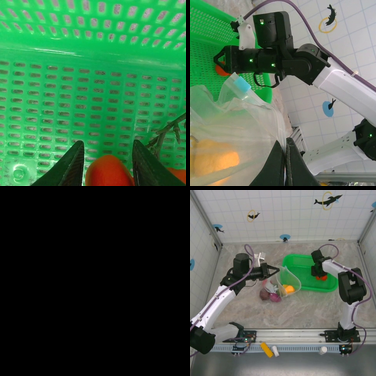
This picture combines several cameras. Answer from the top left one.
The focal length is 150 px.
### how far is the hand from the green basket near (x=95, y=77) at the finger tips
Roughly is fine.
Roughly 0.05 m.

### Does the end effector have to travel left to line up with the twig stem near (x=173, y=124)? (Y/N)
N.

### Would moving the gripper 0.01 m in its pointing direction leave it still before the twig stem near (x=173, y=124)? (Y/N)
Y.

